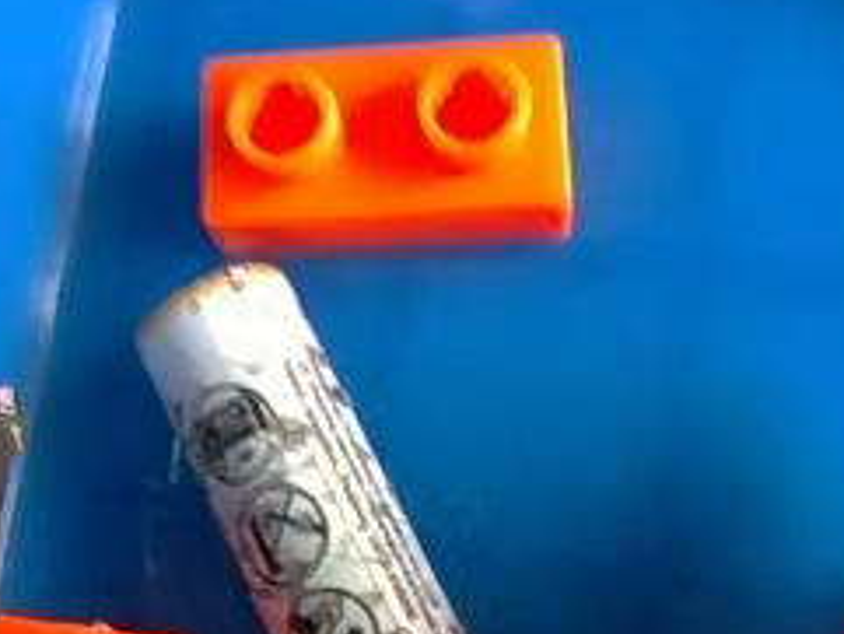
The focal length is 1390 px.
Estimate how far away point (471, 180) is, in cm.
11.9
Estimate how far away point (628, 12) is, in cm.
13.2
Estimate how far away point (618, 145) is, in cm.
12.9
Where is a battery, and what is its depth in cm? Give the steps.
Location: (334, 572)
Edge pixels: (254, 602), (411, 525)
Apparent span = √((411 − 254)² + (602 − 525)²) = 175 px
True span ≈ 1.4 cm
Distance from the camera = focal length × true span / apparent span = 1390 × 1.4 / 175 = 11.1 cm
